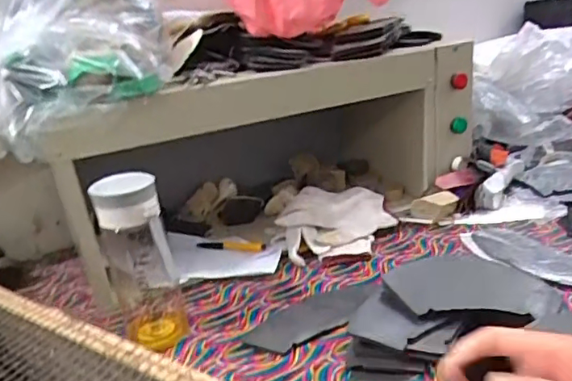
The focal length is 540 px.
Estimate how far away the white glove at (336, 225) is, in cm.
86.8
